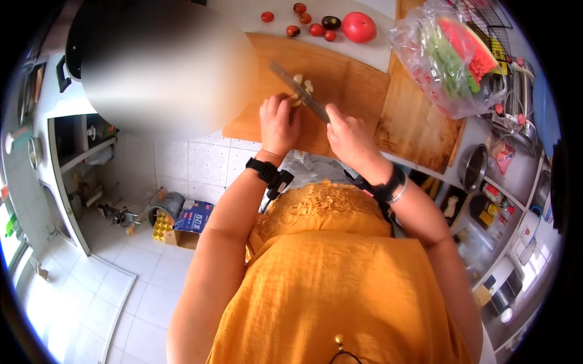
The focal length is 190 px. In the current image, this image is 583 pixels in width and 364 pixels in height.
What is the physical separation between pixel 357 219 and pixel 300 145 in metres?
0.222

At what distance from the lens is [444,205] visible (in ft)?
2.068

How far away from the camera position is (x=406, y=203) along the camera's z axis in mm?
254

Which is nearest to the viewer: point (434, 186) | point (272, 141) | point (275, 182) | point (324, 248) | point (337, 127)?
point (324, 248)

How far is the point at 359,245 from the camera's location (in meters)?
0.200

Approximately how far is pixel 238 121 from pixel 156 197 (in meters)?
1.179

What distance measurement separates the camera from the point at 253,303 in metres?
0.157

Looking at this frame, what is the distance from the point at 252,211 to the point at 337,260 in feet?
0.655

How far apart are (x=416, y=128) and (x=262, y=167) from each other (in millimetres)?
436

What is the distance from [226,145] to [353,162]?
1.015m

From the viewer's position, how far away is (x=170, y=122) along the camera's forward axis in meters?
1.037

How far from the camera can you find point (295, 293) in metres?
0.164

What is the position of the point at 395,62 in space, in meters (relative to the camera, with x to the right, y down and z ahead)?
(0.283, -0.309, 0.320)

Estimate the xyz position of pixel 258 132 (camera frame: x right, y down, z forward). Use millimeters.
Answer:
(-49, -118, 393)

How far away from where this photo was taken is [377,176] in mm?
265

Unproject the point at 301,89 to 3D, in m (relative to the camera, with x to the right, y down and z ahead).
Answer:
(0.043, -0.205, 0.351)

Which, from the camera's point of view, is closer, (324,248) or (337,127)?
(324,248)

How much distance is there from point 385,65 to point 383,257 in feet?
1.413

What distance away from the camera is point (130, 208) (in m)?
1.035

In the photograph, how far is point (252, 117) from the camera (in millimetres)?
390

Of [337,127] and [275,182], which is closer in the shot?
[337,127]

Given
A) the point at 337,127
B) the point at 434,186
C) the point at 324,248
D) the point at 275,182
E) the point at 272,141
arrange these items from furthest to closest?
the point at 434,186, the point at 275,182, the point at 272,141, the point at 337,127, the point at 324,248
